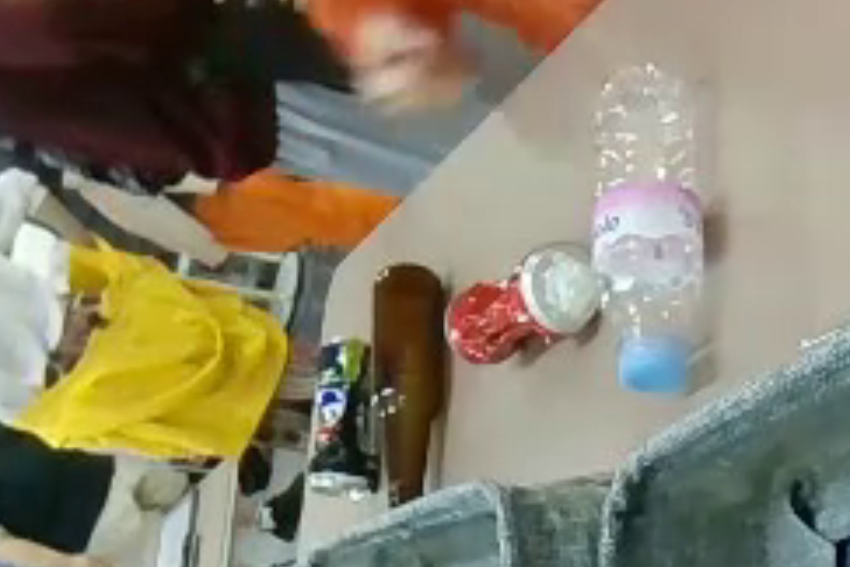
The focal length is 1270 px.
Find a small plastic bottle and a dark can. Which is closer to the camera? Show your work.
Small plastic bottle: pixel (645, 120), depth ≈ 65.1 cm
Dark can: pixel (344, 439), depth ≈ 98.9 cm
Compare the depths: 65.1 < 98.9
Closer: small plastic bottle
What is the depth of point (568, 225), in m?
0.78
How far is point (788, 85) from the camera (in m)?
0.57
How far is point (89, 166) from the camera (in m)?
2.15
